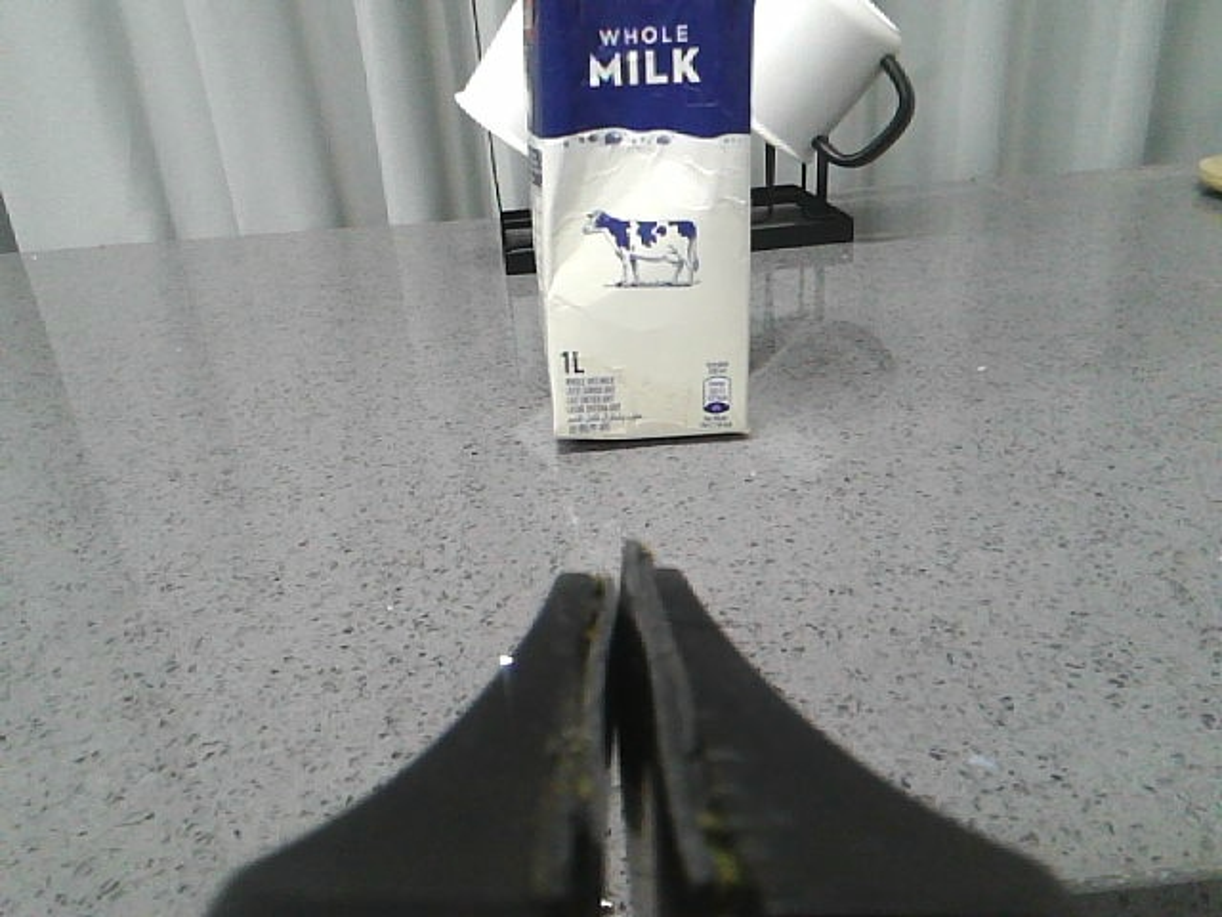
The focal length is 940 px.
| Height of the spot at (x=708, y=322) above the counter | 48 millimeters |
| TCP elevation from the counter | 76 millimeters |
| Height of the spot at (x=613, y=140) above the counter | 111 millimeters |
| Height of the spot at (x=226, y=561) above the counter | 0 millimeters |
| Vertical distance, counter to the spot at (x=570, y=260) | 73 millimeters |
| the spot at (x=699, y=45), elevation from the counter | 138 millimeters |
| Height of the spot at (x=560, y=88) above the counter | 128 millimeters |
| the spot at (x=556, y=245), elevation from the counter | 78 millimeters |
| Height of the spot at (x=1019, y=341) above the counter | 0 millimeters |
